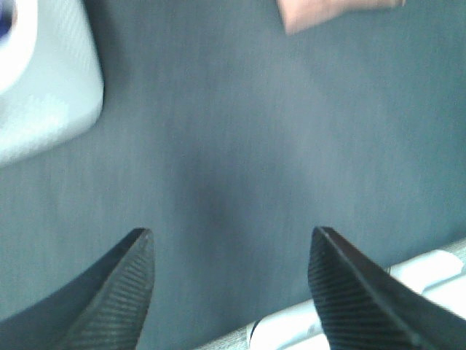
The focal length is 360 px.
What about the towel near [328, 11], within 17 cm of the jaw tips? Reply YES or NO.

NO.

